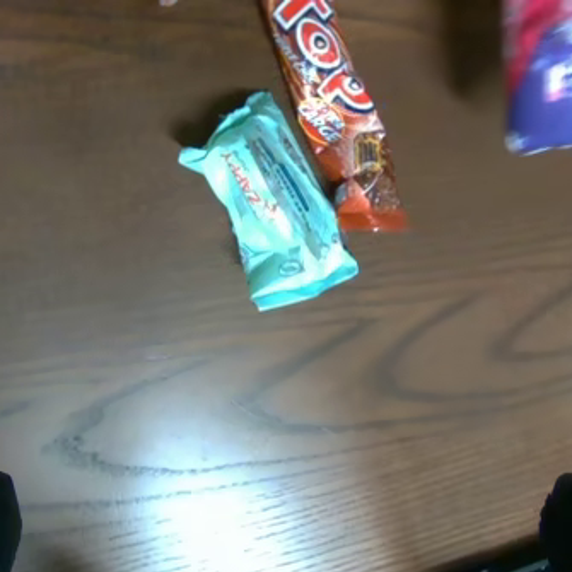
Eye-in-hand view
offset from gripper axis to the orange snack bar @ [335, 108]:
right 4 centimeters, then up 3 centimeters
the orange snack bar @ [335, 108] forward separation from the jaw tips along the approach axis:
28 centimeters
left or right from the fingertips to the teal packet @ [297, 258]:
right
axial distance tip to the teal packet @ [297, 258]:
23 centimeters
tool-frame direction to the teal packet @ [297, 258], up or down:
down
